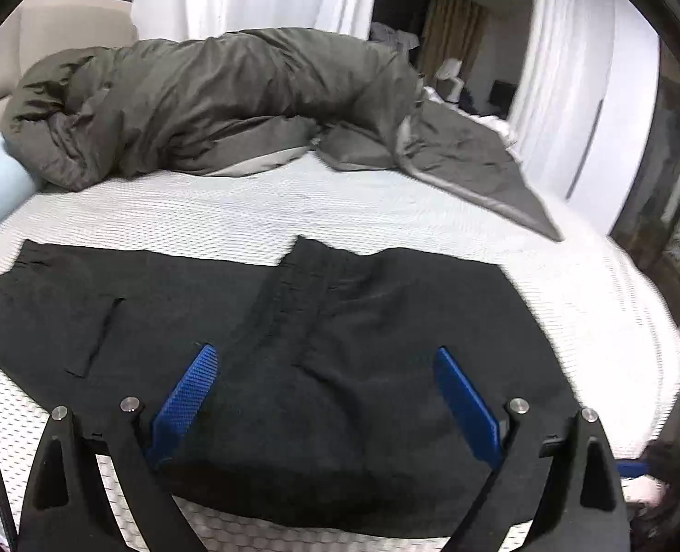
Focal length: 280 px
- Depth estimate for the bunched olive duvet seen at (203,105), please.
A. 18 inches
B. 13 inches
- A
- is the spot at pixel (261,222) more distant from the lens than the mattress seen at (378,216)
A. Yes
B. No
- B
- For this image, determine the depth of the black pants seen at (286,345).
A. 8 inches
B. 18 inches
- A
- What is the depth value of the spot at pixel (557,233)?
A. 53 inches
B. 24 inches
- B
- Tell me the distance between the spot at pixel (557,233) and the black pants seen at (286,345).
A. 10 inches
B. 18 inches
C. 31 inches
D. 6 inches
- C
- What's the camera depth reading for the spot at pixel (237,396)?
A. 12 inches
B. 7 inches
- B
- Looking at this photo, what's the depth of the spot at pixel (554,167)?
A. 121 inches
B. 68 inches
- B
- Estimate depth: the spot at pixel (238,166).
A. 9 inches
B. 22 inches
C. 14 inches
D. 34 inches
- B
